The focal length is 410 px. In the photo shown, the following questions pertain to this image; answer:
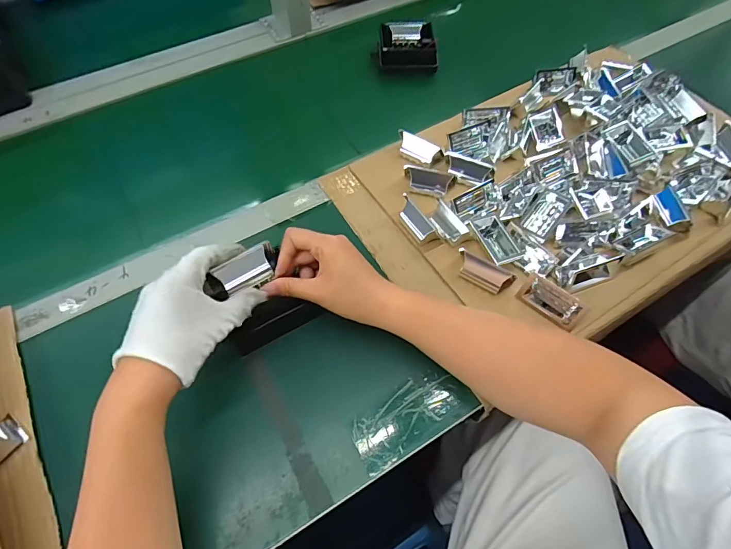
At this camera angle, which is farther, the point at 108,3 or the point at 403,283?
the point at 108,3

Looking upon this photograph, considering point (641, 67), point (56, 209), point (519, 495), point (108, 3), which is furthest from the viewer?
point (108, 3)

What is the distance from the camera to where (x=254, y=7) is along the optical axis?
0.941m

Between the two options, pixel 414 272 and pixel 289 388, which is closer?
pixel 289 388

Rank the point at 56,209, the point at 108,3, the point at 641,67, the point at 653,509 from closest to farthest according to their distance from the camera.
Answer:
the point at 653,509 → the point at 641,67 → the point at 56,209 → the point at 108,3

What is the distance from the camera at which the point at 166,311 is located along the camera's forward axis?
314 mm

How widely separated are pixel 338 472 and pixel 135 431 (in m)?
0.170

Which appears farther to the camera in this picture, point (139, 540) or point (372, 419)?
point (372, 419)

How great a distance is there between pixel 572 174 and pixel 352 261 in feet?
1.064

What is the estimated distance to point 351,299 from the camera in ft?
1.235

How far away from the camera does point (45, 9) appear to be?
2.590 ft

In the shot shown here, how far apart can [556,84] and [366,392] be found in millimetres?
557

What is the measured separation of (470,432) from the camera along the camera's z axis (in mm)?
676

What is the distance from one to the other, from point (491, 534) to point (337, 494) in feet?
0.912

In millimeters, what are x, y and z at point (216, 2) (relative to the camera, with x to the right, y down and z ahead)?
(-336, -613, 927)

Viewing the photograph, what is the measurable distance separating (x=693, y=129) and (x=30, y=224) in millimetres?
1030

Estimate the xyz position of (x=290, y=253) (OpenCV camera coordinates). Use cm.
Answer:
(-7.1, -2.0, 38.9)

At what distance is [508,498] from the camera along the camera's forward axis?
1.730 feet

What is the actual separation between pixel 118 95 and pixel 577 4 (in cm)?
116.9

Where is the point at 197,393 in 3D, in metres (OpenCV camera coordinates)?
(-0.160, 0.113, 0.390)

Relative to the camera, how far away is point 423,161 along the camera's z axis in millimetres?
535

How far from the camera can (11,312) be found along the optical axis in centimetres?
44.4

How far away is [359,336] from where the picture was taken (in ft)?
1.382
